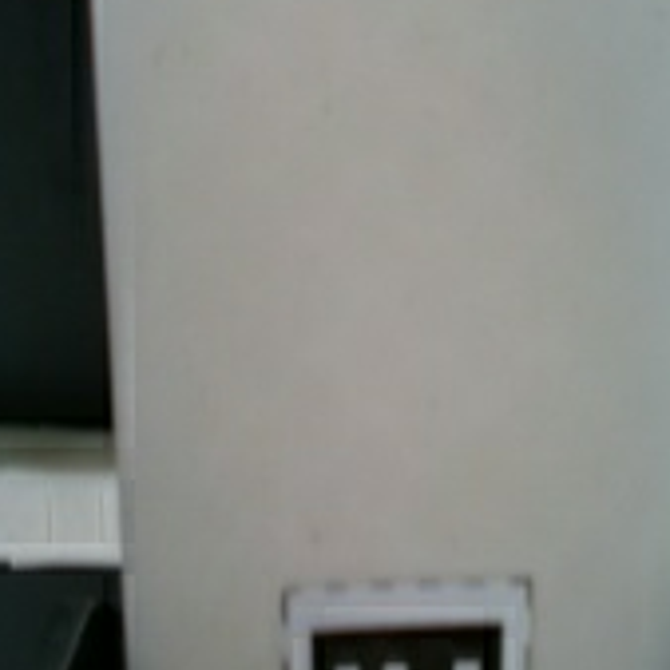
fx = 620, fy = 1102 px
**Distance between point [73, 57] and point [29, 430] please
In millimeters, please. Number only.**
87

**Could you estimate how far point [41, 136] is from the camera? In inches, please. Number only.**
9.9

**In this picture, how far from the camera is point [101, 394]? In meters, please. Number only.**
0.265

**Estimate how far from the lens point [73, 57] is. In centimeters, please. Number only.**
24.8

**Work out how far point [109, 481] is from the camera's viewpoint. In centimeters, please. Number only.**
24.0

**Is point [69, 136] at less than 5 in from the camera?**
no

